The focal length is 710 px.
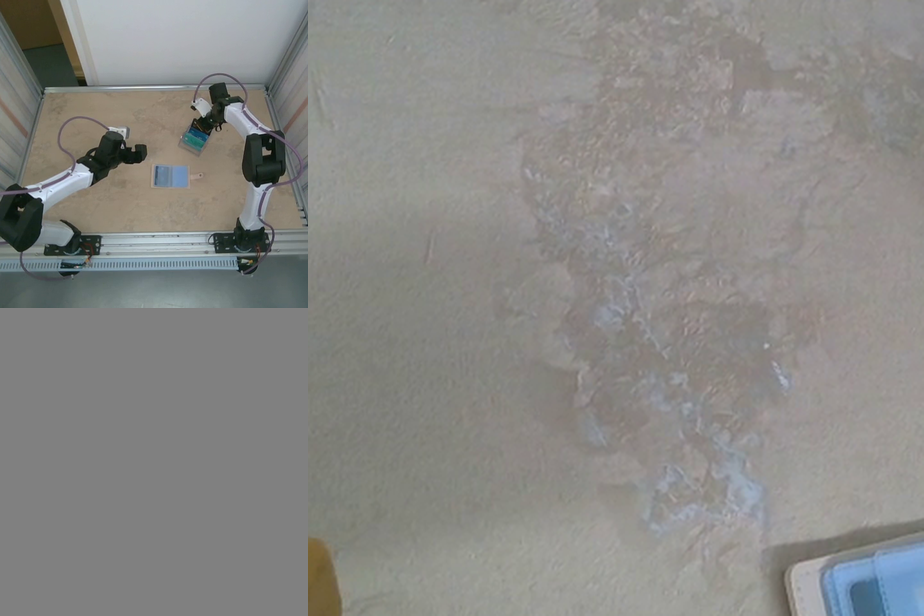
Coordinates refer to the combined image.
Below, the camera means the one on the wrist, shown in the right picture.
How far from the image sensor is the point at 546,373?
8.94 inches

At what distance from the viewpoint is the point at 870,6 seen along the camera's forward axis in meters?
0.33

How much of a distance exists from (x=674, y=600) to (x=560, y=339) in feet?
0.29

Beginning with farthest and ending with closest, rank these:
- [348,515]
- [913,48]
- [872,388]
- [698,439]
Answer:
1. [913,48]
2. [872,388]
3. [698,439]
4. [348,515]

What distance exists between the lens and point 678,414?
0.23 m

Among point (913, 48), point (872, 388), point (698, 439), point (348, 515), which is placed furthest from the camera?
point (913, 48)

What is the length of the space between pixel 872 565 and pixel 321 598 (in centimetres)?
17.5

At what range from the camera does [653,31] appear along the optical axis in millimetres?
293

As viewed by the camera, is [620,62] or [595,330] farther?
[620,62]

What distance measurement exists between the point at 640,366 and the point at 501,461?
0.05m

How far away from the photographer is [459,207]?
242mm

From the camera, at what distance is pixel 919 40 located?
33.3cm

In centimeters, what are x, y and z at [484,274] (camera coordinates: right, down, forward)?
(-4.2, -1.1, 23.5)

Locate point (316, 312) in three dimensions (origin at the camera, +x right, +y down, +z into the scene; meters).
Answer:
(-0.089, 0.001, 0.218)

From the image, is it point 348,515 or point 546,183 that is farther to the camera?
point 546,183

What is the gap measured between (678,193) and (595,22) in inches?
3.24

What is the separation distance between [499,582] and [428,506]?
2.9 centimetres

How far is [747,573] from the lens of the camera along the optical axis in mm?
218

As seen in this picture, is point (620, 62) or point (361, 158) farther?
point (620, 62)

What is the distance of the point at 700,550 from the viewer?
217 mm

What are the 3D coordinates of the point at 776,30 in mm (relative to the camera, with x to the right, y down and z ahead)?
(72, -125, 312)

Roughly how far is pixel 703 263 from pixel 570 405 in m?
0.07

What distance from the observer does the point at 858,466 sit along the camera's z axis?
24.0cm
